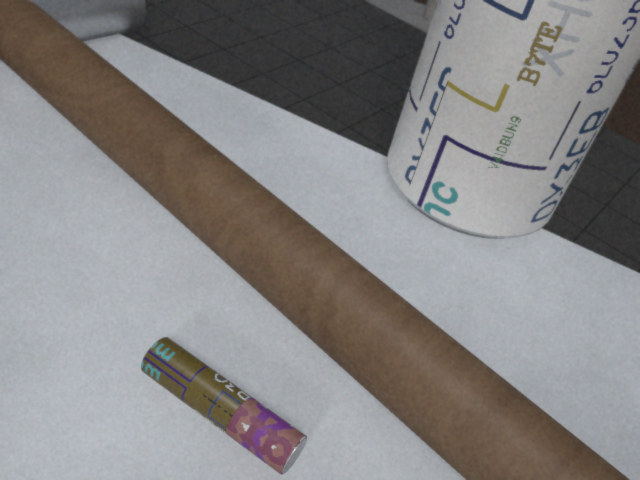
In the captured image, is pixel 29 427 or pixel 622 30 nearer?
pixel 29 427

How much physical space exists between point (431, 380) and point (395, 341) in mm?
13

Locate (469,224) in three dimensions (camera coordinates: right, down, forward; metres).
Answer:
(0.052, -0.005, 0.238)

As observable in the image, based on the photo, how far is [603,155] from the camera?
0.314 m

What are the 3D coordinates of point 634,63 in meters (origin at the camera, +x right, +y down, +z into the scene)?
(0.096, -0.054, 0.209)

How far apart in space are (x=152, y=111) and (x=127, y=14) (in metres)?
0.092

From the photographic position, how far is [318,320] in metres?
0.178

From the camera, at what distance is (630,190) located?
0.296m

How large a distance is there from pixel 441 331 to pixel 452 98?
0.266 feet

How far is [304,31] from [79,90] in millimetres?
151

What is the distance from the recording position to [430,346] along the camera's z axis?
0.167 meters

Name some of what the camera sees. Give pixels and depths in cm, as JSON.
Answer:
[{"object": "battery", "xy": [224, 404], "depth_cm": 16.2}]

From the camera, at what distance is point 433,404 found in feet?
0.530

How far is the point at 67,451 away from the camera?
0.156 metres

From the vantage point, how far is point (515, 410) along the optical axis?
6.22 inches

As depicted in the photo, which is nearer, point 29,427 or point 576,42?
point 29,427

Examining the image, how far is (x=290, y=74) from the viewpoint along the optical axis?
1.017ft
